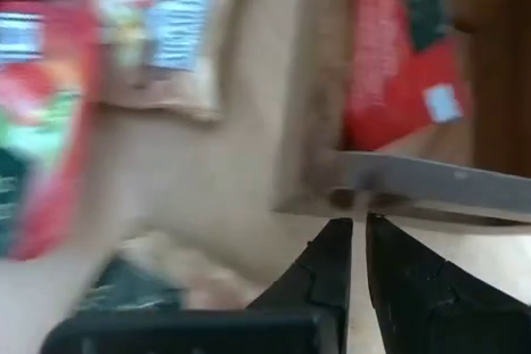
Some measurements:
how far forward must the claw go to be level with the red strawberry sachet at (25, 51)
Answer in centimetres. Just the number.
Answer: 1.2
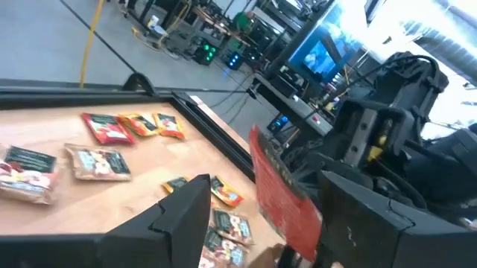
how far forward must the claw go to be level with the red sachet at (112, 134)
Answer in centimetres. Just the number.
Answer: 27.0
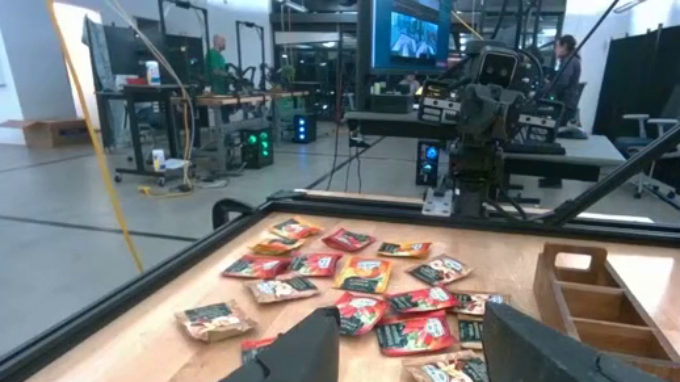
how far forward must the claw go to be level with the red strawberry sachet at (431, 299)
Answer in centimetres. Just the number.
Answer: 33.0
